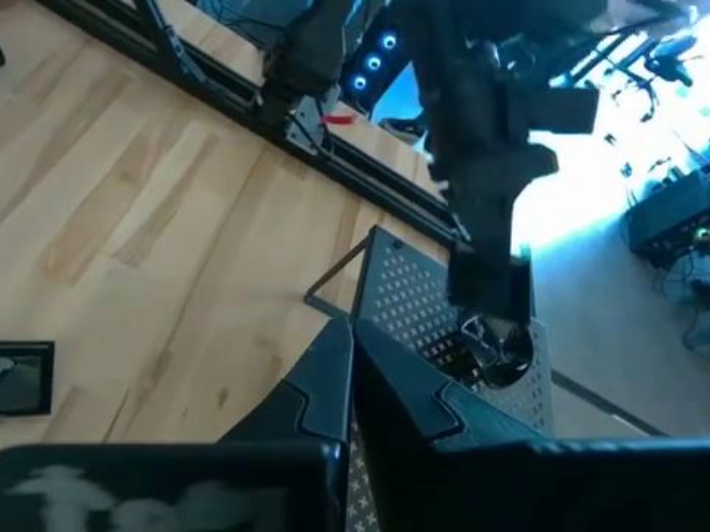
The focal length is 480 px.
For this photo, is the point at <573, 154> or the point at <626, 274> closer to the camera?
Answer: The point at <626, 274>.
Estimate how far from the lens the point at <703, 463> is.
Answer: ~38mm.
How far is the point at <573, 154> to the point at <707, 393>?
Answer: ~1832mm.
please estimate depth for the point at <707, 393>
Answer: ~2977mm.
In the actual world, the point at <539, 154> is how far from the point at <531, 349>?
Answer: ~217mm.
